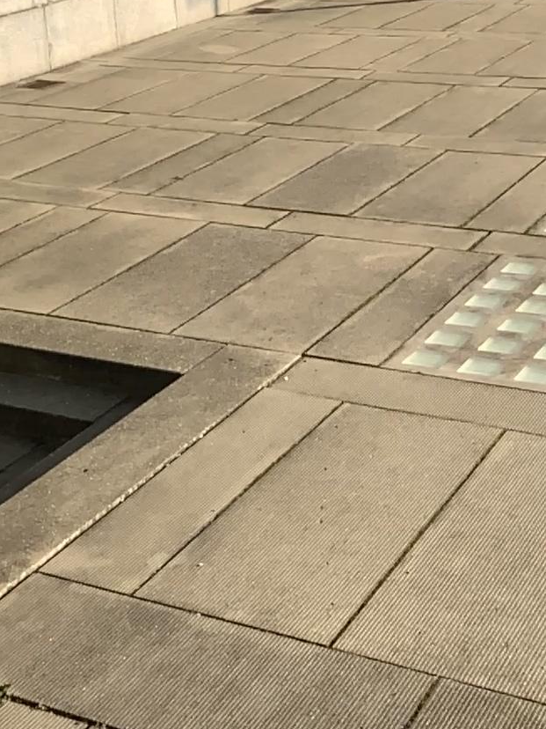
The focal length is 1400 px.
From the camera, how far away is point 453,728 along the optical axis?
3.98 meters

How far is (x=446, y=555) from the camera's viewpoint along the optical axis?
4.77 meters

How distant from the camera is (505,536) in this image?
4.84 meters

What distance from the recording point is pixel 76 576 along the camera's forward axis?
487cm

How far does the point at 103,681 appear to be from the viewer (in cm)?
428
